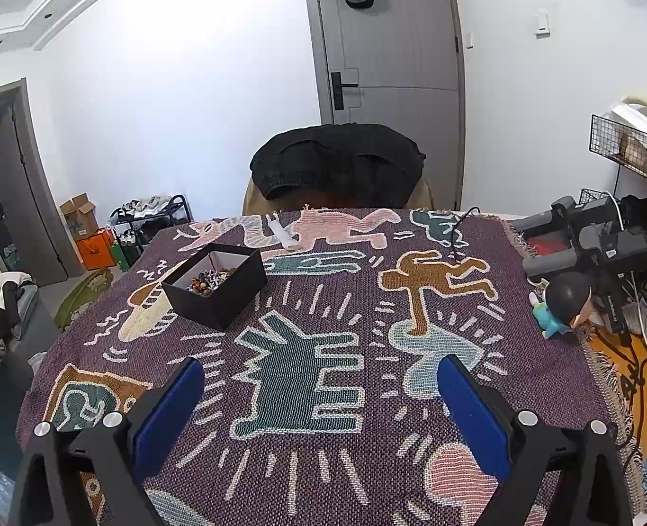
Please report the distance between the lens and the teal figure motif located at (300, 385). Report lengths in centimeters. I'd say 28.4 cm.
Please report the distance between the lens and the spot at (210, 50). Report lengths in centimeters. I'd say 135.7 cm.
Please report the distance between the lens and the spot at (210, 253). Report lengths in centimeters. I'd say 44.8 cm.
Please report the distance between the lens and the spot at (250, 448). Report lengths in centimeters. I'd say 22.4 cm.
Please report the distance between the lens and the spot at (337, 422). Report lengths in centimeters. I'd say 24.2 cm.
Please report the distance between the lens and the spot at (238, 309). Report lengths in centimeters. I'd say 38.5 cm.
